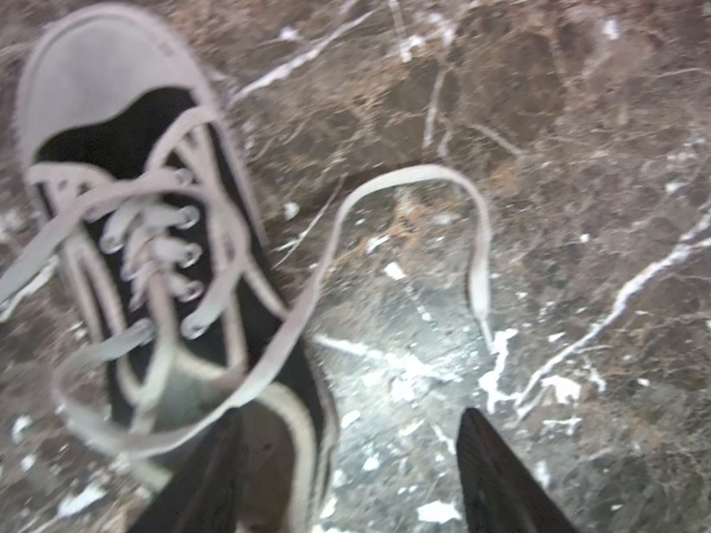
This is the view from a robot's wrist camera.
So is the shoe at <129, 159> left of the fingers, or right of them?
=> Left.
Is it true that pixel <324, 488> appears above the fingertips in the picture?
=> No.
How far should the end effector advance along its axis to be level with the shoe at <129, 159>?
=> 9.6 centimetres.
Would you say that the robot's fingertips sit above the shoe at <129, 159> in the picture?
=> No.
